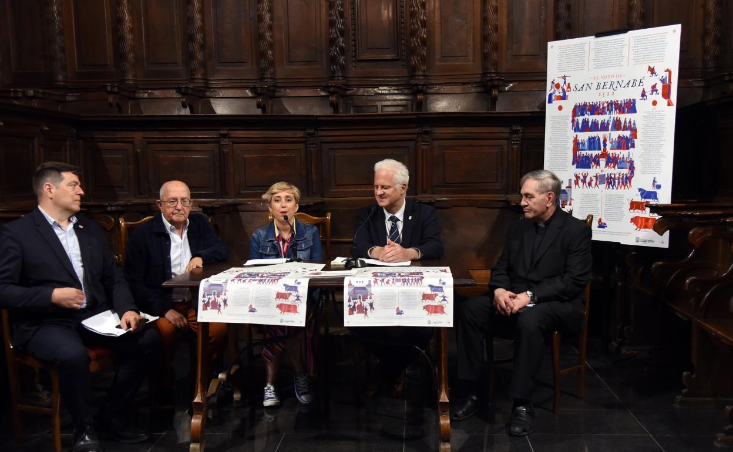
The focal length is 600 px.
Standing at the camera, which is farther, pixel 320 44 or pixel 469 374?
pixel 320 44

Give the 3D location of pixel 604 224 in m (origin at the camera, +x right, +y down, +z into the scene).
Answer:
(1.65, -0.01, 4.14)

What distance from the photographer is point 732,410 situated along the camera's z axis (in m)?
2.78

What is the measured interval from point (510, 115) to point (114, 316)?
11.1 ft

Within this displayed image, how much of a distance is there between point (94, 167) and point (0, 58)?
1704 mm

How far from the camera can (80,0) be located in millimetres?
5641

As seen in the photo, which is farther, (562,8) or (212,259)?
(562,8)

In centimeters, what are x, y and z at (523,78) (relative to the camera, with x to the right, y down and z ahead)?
(145, -136, 552)

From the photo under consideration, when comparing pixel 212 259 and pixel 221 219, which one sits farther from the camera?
pixel 221 219

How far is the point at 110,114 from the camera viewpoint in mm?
5254

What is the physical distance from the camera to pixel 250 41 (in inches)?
225

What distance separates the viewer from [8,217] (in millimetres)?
3393

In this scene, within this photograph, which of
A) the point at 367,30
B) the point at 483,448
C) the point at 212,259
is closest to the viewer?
the point at 483,448

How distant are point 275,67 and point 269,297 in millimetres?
3620

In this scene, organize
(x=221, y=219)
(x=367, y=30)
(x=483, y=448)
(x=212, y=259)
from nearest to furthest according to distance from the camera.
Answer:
(x=483, y=448) → (x=212, y=259) → (x=221, y=219) → (x=367, y=30)

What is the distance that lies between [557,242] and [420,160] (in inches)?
78.4

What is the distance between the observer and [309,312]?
3.23 m

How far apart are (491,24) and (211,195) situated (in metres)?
2.97

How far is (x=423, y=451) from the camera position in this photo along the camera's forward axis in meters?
2.77

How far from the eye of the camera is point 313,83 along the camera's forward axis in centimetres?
573

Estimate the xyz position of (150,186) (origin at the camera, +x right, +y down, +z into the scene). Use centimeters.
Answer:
(-186, -34, 516)

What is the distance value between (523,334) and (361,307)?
915mm

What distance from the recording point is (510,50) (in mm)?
5543
